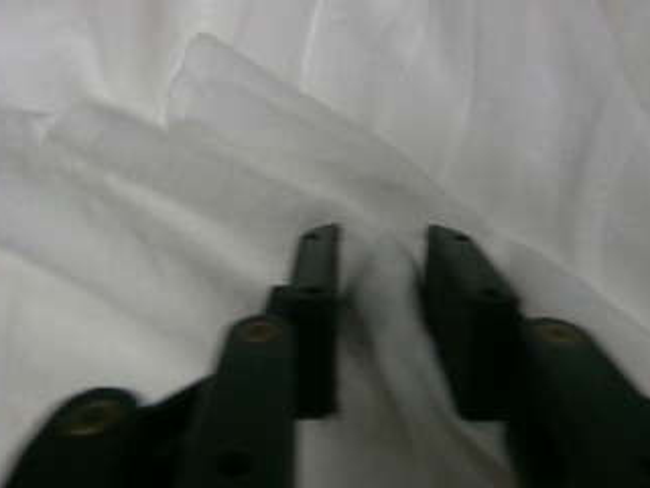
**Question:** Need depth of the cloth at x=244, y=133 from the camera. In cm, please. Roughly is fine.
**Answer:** Approximately 15 cm.

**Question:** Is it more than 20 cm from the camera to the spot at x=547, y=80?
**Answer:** No

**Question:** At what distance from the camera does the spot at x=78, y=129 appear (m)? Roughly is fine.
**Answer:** Estimated at 0.16 m.

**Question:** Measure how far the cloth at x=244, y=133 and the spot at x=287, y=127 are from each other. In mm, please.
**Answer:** About 15 mm.

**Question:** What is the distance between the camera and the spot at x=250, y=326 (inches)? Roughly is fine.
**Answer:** About 3 in from the camera.

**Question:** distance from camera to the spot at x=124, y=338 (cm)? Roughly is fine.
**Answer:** Looks like 13 cm.

